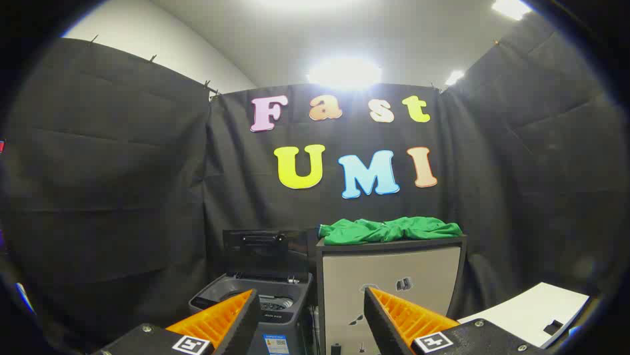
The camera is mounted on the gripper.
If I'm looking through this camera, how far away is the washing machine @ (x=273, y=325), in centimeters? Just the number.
45.0
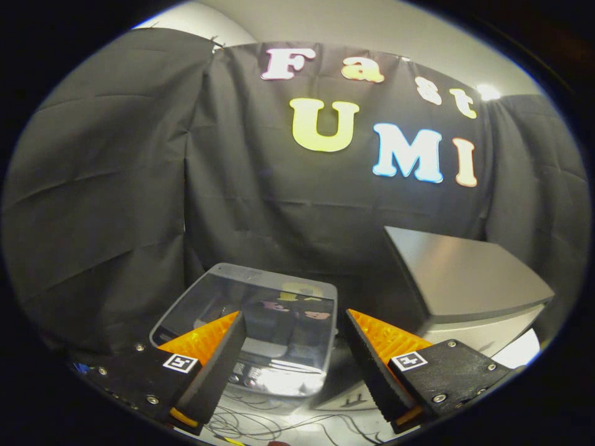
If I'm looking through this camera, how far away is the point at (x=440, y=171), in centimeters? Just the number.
67.4
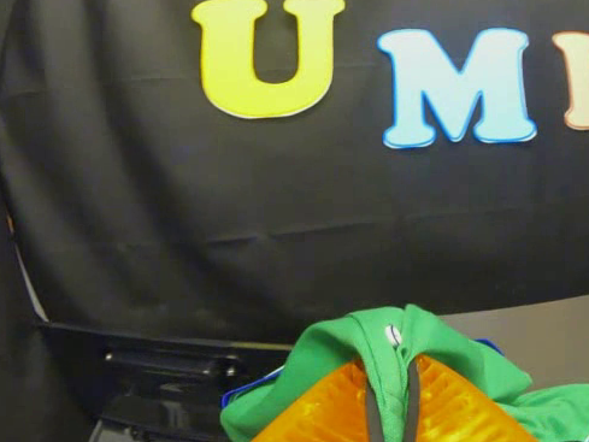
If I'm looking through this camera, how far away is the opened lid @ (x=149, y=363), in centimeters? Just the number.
39.8
